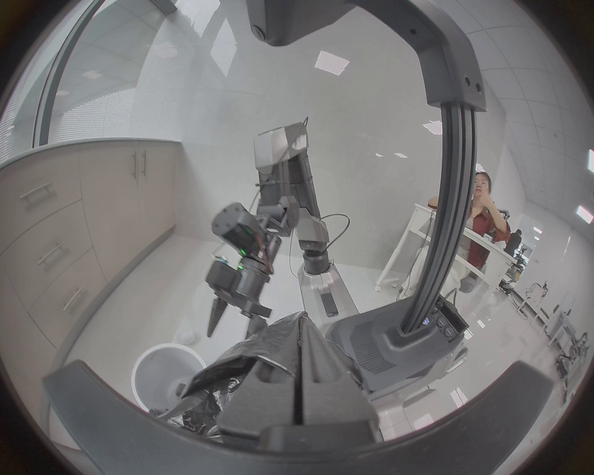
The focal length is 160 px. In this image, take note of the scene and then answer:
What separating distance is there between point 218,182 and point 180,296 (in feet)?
2.74

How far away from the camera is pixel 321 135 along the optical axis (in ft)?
3.35

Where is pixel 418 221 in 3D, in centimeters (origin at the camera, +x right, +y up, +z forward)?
(85.9, 12.4, 96.3)

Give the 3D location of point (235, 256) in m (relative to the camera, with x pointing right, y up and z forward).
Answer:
(-0.497, -0.144, 1.241)

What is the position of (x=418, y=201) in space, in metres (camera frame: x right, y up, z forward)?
(1.193, 0.367, 1.321)

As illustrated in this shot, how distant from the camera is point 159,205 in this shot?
0.89 m

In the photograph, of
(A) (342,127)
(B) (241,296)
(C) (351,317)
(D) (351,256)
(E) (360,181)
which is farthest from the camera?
(D) (351,256)

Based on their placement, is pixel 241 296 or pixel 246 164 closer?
pixel 241 296

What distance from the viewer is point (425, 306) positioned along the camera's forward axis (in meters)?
0.21

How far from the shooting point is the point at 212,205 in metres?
1.17

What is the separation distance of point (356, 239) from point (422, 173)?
907 millimetres

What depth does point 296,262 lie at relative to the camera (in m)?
1.41

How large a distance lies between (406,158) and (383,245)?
33.78 inches

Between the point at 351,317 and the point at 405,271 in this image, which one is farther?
the point at 405,271

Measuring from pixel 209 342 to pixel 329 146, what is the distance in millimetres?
1401

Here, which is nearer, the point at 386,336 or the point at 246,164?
the point at 386,336

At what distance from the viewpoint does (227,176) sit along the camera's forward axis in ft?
3.56

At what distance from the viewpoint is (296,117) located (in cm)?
95.0

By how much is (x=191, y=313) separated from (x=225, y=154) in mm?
1053

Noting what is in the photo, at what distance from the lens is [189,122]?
2.821ft

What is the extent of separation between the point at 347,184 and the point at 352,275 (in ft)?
2.67

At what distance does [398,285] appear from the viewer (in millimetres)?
1412

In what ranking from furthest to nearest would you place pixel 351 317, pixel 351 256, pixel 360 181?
1. pixel 351 256
2. pixel 360 181
3. pixel 351 317
